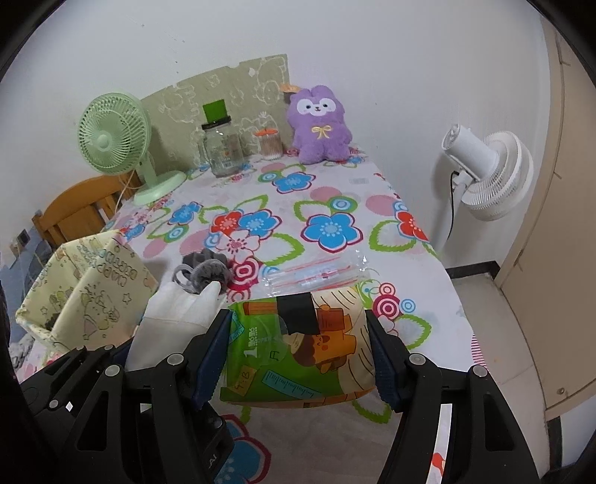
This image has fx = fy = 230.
Is the surface at (346, 346) nearer the camera than the surface at (117, 282), or is it the reverse? Answer in a sentence. Answer: Between the surface at (117, 282) and the surface at (346, 346), the nearer to the camera turns out to be the surface at (346, 346).
I want to know how far the surface at (263, 187) is from the surface at (287, 233). Answer in a sentence. Answer: The Euclidean distance from the surface at (263, 187) to the surface at (287, 233) measures 17.1 cm.
Tell me if the surface at (399, 116) is farther away than the surface at (287, 233). True or false? Answer: true
Give me the direct distance from the surface at (117, 282) to the surface at (210, 341). Answer in a sentence. Answer: The actual distance between the surface at (117, 282) and the surface at (210, 341) is close to 19.3 cm.
is the camera less than 100 cm away from the surface at (263, 187)
True or false? Answer: true
what is distance of the surface at (210, 341) to the camera
Answer in a sentence. Answer: The surface at (210, 341) has a depth from the camera of 8.7 cm.
Depth to the surface at (473, 296), please. Answer in a sentence. Answer: The distance between the lens and the surface at (473, 296) is 95.1 cm.
What's the 3D distance the surface at (473, 296) to the surface at (399, 116)? Answer in a sentence. Answer: The Euclidean distance from the surface at (473, 296) to the surface at (399, 116) measures 99.8 cm.
